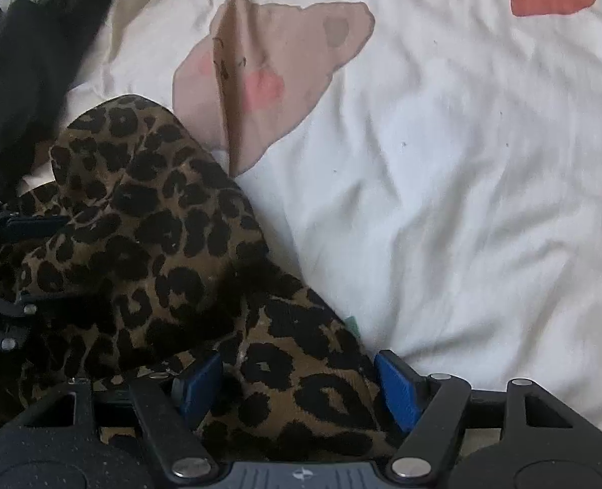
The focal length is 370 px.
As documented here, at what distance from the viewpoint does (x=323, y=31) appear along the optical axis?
236 mm

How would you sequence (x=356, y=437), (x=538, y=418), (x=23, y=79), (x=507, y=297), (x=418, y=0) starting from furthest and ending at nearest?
(x=23, y=79) → (x=418, y=0) → (x=507, y=297) → (x=356, y=437) → (x=538, y=418)

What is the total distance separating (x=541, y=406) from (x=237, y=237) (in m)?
0.13

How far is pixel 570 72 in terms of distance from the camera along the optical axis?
146mm

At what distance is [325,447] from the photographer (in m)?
0.11

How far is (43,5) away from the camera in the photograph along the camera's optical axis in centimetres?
35.9

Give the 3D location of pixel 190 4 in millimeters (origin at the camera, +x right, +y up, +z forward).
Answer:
(-128, 284, 356)

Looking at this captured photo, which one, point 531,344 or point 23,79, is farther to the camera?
point 23,79

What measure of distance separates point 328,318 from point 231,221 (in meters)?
0.06

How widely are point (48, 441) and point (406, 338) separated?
0.13m

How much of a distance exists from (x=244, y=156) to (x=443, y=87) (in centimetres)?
12.3

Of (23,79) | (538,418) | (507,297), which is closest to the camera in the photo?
(538,418)

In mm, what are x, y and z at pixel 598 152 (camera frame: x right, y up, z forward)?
(138, 46, 129)

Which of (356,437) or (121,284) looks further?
(121,284)

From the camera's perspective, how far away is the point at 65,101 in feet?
1.28

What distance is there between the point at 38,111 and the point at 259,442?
1.560 ft

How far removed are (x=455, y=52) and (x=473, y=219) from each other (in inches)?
4.27

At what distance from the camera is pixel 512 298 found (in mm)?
129

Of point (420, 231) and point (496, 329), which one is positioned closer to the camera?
point (496, 329)

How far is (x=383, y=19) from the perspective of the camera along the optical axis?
21.6 cm

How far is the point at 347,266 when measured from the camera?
0.547 feet

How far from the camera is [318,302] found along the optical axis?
0.16 metres

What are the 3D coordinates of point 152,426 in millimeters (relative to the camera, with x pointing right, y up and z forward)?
(-31, -37, 66)
